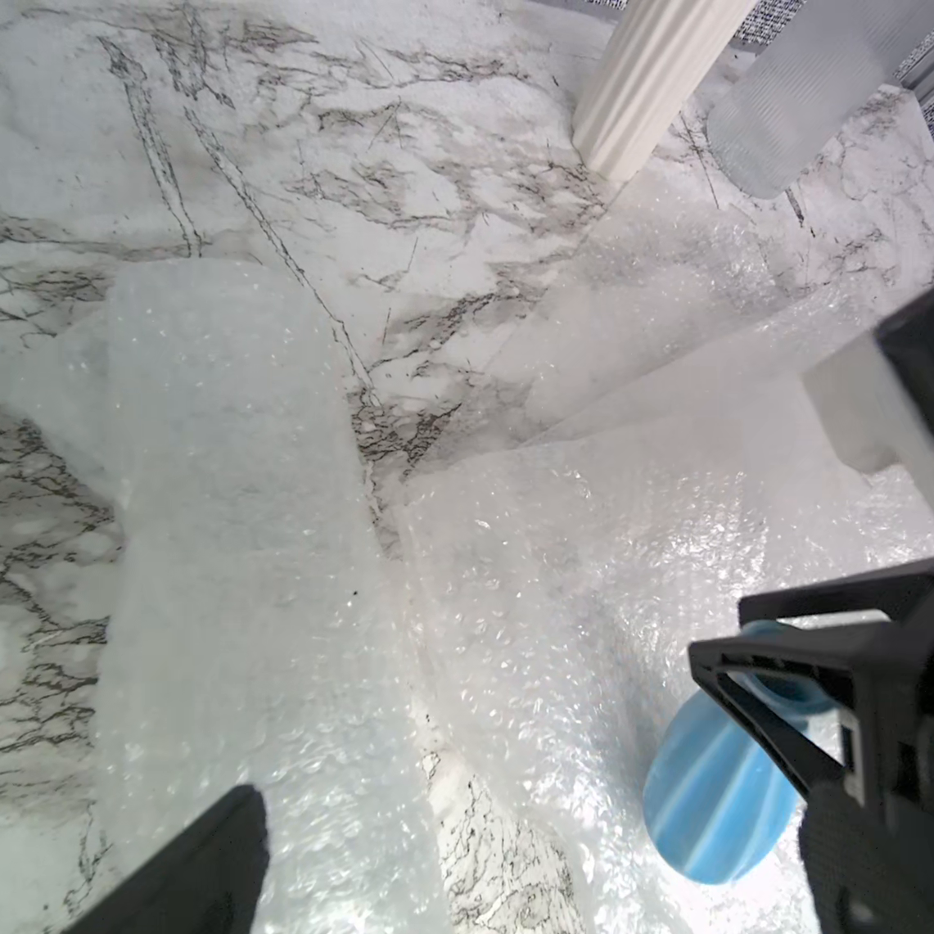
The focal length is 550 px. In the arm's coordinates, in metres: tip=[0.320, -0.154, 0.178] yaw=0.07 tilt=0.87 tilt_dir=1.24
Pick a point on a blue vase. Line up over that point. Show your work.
Blue vase: at (717, 792)
Where the gripper would land: (404, 754)
Error right in the picture ~ 0.122 m
Error up in the picture ~ -0.018 m
Picture right, in the arm's axes = (cos(yaw), sin(yaw)) = (cos(0.07), sin(0.07)) = (0.998, 0.070)
Picture up, in the arm's axes = (-sin(yaw), cos(yaw)) = (-0.070, 0.998)
Move = error right * picture right + error up * picture up = 0.122 * (0.998, 0.070) + (-0.018) * (-0.070, 0.998) = (0.123, -0.009) m
Goal = tip + move = (0.320, -0.154) + (0.123, -0.009) = (0.443, -0.163) m
Length of the move = sqrt(0.123**2 + (-0.009)**2) = 0.123 m
Lined up to begin with (within 0.02 m)? 0.123 >= 0.02, so no
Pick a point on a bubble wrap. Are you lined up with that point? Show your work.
Bubble wrap: at (248, 683)
Where the gripper would land: (404, 754)
Error right in the picture ~ -0.049 m
Error up in the picture ~ 0.020 m
Picture right, in the arm's axes = (cos(yaw), sin(yaw)) = (cos(0.07), sin(0.07)) = (0.998, 0.070)
Picture up, in the arm's axes = (-sin(yaw), cos(yaw)) = (-0.070, 0.998)
Move = error right * picture right + error up * picture up = -0.049 * (0.998, 0.070) + 0.020 * (-0.070, 0.998) = (-0.050, 0.017) m
Goal = tip + move = (0.320, -0.154) + (-0.050, 0.017) = (0.270, -0.137) m
Length of the move = sqrt((-0.050)**2 + 0.017**2) = 0.053 m
Lined up (within 0.02 m)? 0.053 >= 0.02, so no
